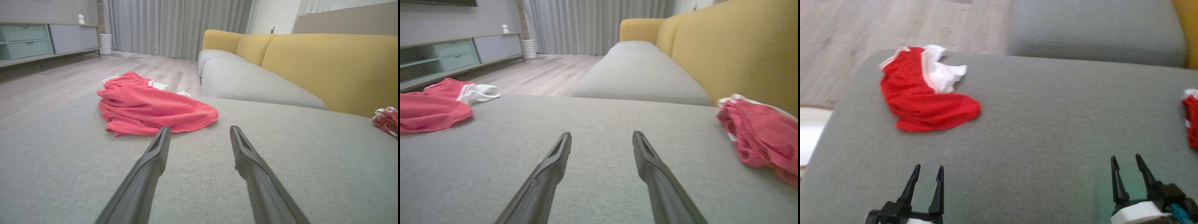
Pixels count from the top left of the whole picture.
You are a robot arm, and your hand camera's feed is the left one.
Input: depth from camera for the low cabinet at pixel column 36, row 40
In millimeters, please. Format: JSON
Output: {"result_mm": 1446}
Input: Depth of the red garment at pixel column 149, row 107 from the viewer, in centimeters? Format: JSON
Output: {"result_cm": 25.6}
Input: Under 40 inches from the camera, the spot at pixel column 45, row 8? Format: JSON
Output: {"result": false}
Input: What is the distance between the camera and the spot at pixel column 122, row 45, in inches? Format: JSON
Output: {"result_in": 134.4}
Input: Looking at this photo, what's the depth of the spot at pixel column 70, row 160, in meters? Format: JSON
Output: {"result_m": 0.200}
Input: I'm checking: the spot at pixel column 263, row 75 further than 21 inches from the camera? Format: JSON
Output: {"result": true}
